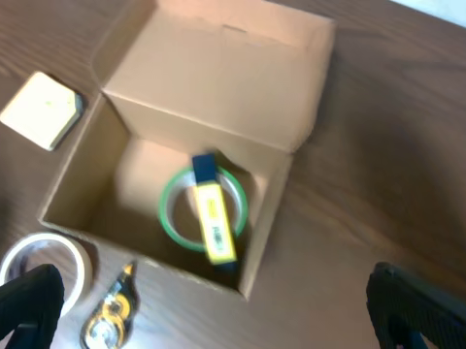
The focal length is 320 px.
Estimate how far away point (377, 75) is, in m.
0.421
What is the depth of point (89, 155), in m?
0.317
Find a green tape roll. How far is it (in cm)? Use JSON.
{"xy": [183, 180], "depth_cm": 34.5}
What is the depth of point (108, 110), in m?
0.322
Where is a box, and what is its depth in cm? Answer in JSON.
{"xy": [209, 66], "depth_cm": 31.7}
